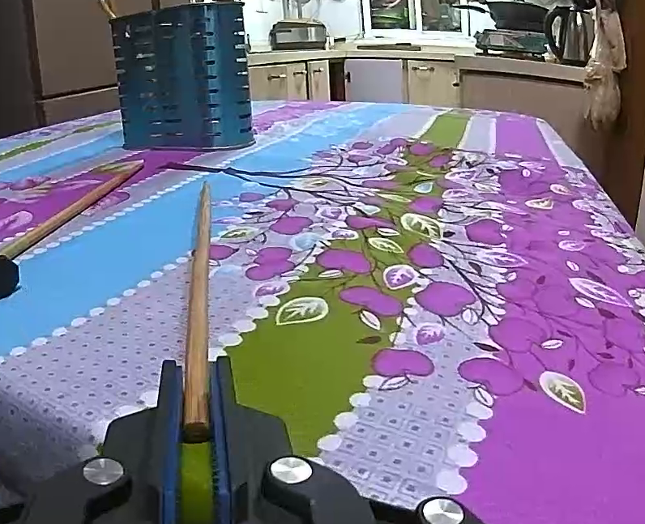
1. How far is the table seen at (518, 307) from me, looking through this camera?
Around 175 mm.
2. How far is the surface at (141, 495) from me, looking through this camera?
Around 72 mm.
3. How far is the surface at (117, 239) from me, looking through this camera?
Around 237 mm.
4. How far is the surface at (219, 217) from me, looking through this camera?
Around 265 mm.
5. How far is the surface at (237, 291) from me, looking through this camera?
Around 185 mm.
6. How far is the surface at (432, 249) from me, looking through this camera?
Around 224 mm.
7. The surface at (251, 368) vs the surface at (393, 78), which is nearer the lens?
The surface at (251, 368).
